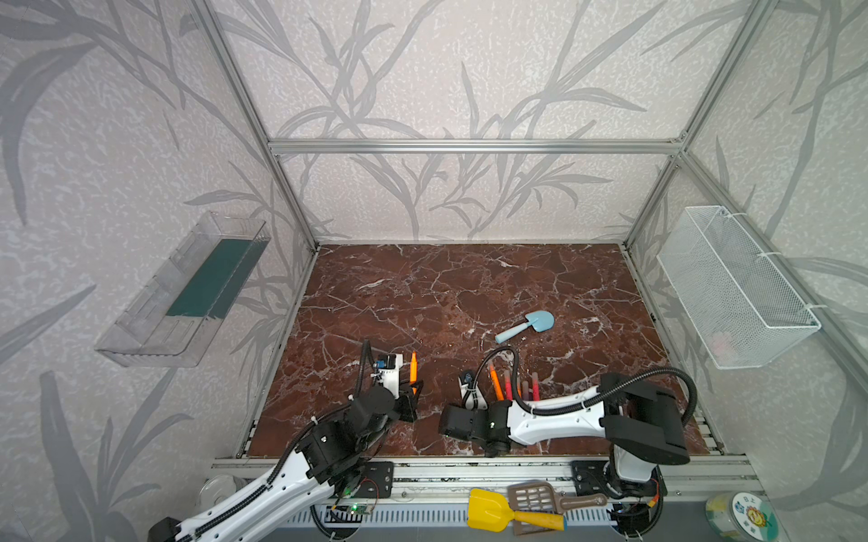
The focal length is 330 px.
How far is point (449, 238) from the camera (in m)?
1.27
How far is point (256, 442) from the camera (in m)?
0.81
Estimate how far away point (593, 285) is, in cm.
111.5
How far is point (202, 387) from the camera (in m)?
0.75
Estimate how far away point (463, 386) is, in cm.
76.0
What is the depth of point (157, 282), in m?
0.63
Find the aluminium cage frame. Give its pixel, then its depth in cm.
(486, 469), 77.9 cm
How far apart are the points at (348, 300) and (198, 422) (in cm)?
47.2
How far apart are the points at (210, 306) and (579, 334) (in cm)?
91.5
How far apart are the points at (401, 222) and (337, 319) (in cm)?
41.1
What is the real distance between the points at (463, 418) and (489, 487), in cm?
23.3
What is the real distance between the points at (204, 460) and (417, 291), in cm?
66.7
